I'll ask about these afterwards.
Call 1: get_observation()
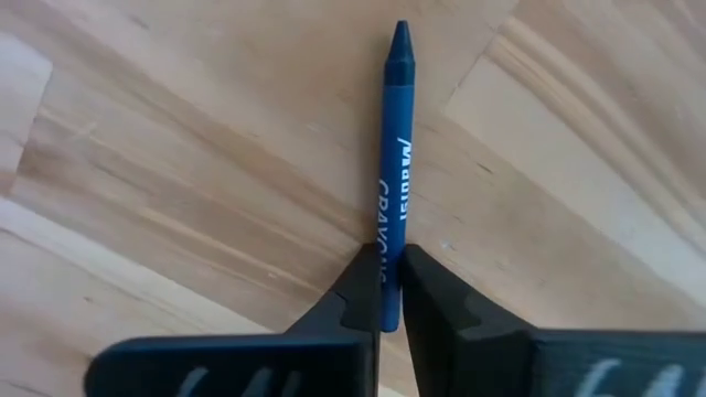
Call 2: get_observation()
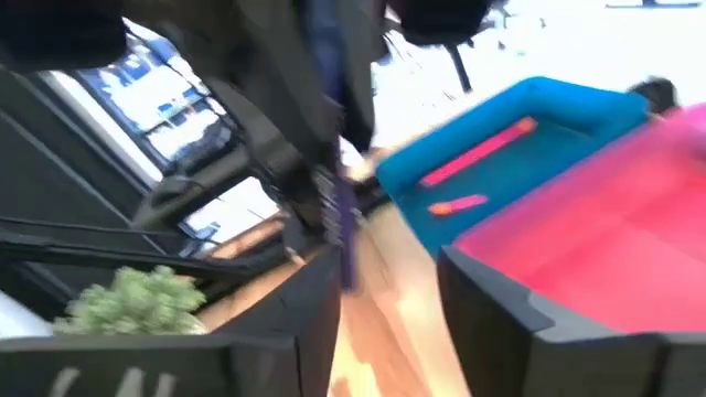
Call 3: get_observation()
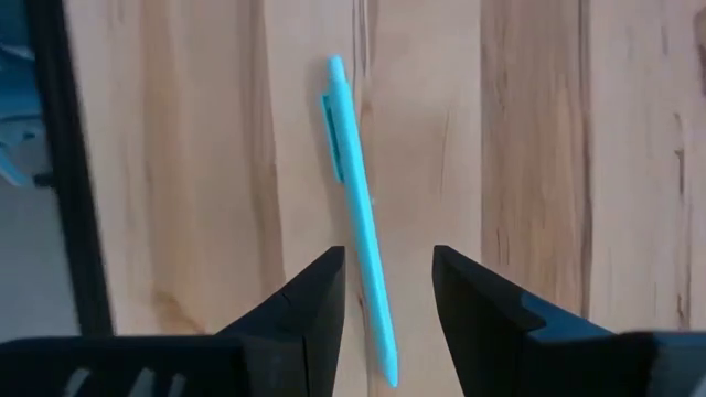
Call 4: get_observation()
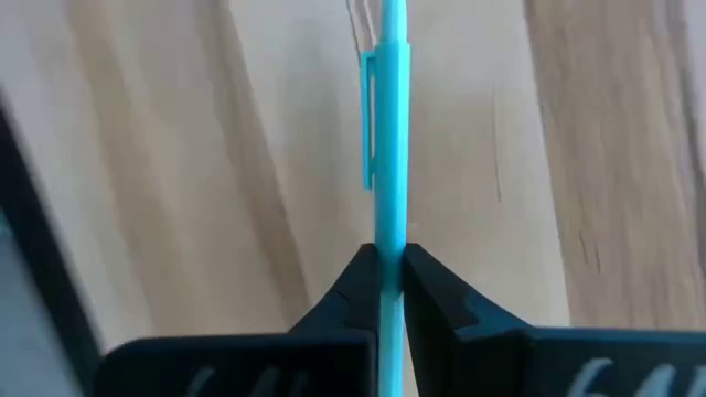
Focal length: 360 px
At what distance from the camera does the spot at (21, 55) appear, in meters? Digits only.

0.121

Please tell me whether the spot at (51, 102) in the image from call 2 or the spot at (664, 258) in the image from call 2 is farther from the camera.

spot at (51, 102) in the image from call 2

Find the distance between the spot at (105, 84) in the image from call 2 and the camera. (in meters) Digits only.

2.787

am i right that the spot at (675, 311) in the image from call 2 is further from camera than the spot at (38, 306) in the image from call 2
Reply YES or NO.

NO.

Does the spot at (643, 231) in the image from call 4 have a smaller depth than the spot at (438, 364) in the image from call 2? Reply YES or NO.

YES.

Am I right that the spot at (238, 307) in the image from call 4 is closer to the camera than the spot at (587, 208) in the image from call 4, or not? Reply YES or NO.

NO.

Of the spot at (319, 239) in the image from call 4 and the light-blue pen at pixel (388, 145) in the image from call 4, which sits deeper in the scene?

spot at (319, 239) in the image from call 4

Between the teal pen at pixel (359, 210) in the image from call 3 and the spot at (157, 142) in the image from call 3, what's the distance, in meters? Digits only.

0.099

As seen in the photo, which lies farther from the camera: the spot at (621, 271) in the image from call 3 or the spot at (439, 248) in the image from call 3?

spot at (621, 271) in the image from call 3

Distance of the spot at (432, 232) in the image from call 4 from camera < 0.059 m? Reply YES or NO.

NO.

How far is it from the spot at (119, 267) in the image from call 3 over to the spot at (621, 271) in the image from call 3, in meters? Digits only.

0.231

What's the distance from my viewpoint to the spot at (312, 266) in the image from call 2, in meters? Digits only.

0.089

